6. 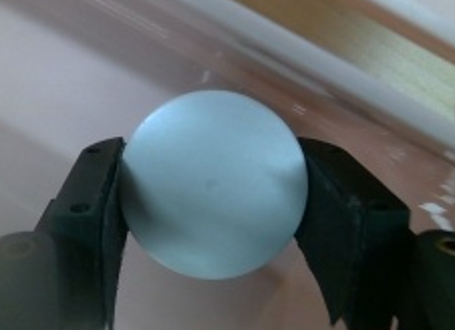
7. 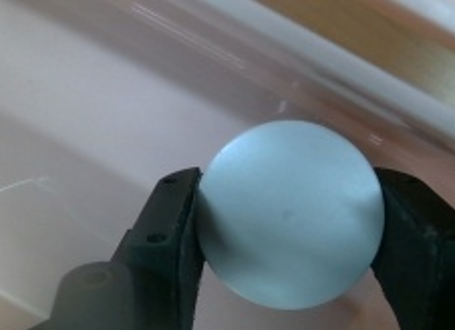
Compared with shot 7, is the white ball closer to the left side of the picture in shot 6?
Yes.
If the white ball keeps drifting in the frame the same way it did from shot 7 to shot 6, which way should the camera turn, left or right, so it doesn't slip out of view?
Left.
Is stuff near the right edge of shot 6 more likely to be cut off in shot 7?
Yes.
